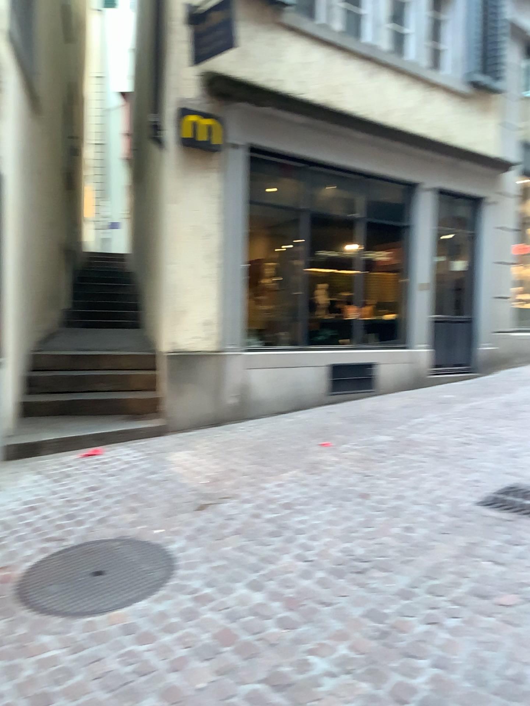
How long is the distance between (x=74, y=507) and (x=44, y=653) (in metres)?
1.41

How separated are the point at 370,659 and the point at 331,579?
0.57 m

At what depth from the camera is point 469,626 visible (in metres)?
2.20

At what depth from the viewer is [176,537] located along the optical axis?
3.11 m

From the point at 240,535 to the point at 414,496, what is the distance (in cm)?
114

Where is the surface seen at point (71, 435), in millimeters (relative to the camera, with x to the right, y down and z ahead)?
(-1589, 749, 4867)

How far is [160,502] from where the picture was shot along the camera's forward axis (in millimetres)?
3604

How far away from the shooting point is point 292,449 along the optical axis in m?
4.61

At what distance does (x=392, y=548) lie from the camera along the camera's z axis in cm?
289

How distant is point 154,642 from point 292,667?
542 mm

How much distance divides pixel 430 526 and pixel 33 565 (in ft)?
6.65

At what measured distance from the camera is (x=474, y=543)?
2.92 m

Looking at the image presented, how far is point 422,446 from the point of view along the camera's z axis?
4570 millimetres

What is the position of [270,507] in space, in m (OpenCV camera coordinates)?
(0.04, 0.96, 3.47)

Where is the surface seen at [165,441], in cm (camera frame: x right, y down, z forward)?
(-82, 80, 491)

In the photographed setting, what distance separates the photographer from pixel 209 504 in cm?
354

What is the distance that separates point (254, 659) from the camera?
6.90 ft
